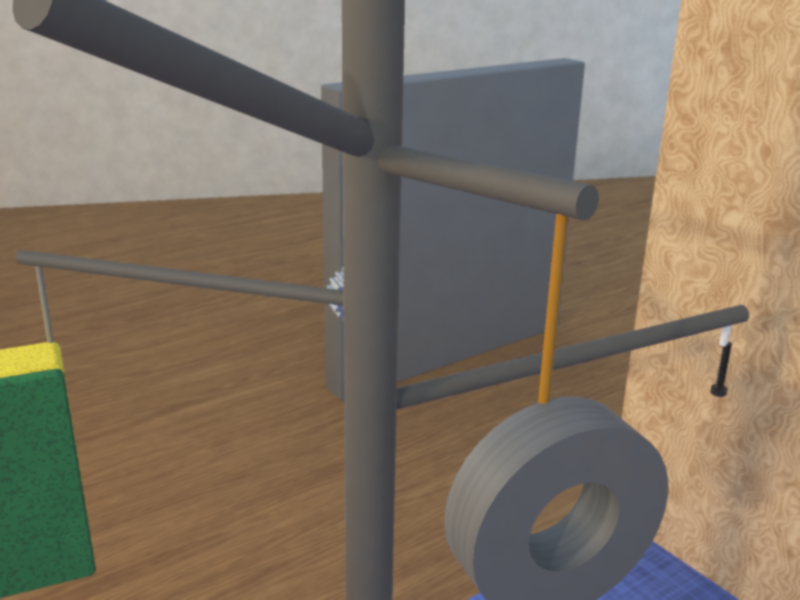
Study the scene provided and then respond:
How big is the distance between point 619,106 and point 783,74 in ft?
11.194

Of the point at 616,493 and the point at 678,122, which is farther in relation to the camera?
the point at 678,122

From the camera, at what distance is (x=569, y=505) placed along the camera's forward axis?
1754mm

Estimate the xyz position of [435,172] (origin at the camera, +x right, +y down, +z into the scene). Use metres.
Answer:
(0.011, -0.039, 0.273)

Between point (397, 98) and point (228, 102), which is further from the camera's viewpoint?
point (397, 98)

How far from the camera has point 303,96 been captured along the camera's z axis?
10.12 inches

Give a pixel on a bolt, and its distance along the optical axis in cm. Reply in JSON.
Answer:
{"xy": [722, 371], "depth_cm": 40.8}

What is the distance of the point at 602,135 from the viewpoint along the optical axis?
379.9cm

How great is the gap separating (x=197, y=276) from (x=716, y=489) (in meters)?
0.422

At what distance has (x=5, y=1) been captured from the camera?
3.079 meters

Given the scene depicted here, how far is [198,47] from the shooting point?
0.715ft

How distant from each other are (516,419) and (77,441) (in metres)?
1.840

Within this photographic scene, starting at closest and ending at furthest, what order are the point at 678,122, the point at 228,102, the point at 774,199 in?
1. the point at 228,102
2. the point at 774,199
3. the point at 678,122

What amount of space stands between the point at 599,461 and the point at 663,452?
40.5cm

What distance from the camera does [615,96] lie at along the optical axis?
3.739m

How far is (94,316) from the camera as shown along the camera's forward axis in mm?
2502

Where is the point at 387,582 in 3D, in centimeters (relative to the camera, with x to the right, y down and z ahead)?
(-0.5, 11.9, 37.2)

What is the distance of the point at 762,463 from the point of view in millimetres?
571
